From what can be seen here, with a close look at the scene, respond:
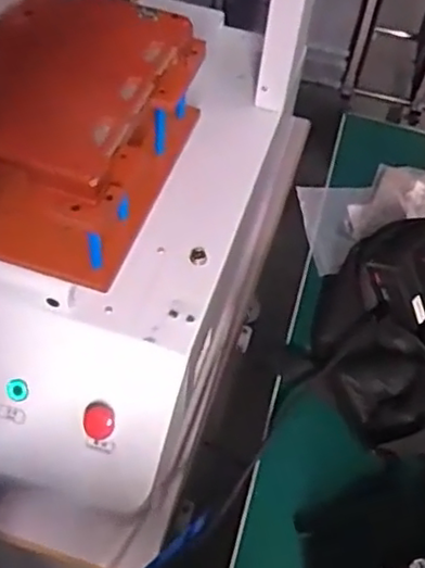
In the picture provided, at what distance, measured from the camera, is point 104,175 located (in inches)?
21.43

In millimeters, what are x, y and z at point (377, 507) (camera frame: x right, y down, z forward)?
(129, 174, 545)

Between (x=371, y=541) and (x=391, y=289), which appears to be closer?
(x=371, y=541)

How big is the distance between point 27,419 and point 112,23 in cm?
37.8

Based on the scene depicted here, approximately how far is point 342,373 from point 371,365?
27 millimetres

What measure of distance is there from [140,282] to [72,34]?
243mm

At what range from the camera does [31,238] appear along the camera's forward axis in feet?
1.908

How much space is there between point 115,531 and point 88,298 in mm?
251

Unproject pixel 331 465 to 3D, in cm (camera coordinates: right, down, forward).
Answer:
(9.6, 14.6, 56.4)

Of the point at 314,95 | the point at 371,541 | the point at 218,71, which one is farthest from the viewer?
the point at 314,95

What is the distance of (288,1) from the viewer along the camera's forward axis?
747 mm

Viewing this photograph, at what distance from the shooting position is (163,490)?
2.415 feet

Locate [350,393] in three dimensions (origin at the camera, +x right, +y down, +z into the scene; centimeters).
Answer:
(11.6, 9.2, 58.4)

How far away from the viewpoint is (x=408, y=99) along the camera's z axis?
64.45 inches

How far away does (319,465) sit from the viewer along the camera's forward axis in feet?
1.856

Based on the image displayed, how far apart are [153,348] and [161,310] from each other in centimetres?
4.1

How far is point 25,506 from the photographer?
2.367 ft

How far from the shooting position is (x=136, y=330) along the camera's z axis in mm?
648

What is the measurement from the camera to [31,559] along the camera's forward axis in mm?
741

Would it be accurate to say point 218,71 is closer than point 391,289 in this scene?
No

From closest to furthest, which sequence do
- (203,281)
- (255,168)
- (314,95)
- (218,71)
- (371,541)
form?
(371,541), (203,281), (255,168), (218,71), (314,95)

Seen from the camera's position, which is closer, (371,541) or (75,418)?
(371,541)

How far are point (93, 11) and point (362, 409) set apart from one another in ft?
1.423
